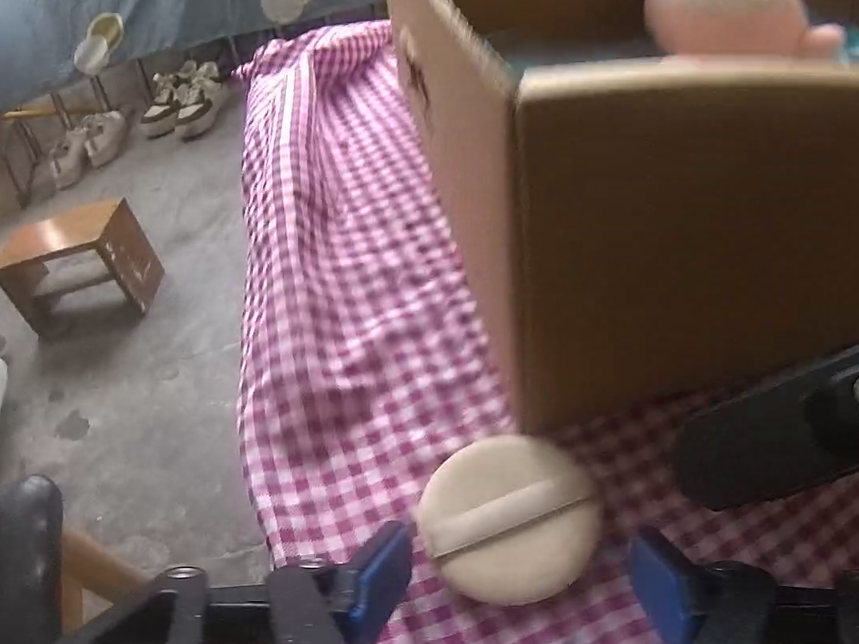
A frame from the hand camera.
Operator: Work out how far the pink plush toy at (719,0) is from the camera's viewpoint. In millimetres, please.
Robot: 245
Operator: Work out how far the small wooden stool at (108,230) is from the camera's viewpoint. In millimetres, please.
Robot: 738
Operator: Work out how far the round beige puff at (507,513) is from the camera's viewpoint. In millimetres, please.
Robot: 141
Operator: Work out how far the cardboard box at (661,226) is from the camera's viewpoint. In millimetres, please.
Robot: 123
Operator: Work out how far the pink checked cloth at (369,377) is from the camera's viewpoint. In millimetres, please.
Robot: 190
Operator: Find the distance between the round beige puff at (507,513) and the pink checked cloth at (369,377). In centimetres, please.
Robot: 7.5
